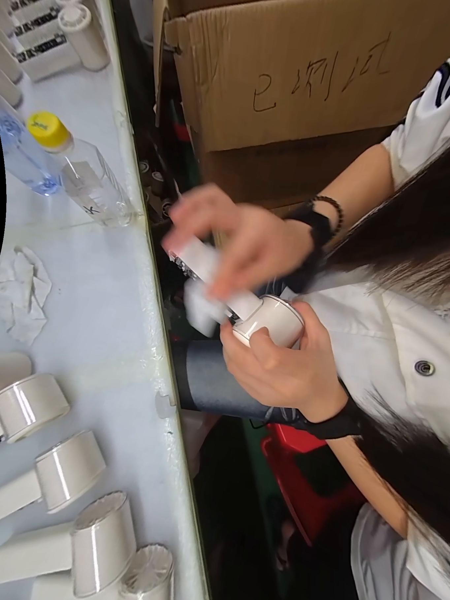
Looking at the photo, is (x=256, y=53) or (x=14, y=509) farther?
(x=256, y=53)

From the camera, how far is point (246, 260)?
0.18 m

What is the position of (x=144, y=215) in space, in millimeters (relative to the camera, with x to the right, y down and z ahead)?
(-136, -142, 347)

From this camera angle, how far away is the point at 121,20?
0.70 metres

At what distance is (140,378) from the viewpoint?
0.29 meters

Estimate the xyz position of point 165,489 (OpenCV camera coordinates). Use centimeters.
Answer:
(-7.5, 24.1, 26.2)

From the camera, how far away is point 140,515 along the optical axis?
0.25 m

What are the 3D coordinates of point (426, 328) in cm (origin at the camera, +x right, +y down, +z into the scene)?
(14.7, 2.1, 15.0)

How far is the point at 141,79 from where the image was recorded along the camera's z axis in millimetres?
824

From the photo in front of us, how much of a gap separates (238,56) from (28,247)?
0.45 metres

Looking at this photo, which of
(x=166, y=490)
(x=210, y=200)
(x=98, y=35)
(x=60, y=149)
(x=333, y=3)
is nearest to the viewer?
(x=210, y=200)

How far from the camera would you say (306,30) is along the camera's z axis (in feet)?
1.05

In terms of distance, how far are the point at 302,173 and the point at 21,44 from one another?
0.73 metres

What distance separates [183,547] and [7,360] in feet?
1.03

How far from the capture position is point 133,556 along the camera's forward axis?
0.23 m

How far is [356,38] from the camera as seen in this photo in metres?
0.34

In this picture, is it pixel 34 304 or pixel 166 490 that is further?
pixel 34 304

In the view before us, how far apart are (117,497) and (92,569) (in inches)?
2.23

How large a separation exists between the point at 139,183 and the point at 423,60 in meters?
0.55

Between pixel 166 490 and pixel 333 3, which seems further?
pixel 333 3

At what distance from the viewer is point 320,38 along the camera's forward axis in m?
0.33

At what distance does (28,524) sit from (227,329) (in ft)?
1.19

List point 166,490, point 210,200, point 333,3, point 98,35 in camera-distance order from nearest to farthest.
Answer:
point 210,200, point 166,490, point 333,3, point 98,35
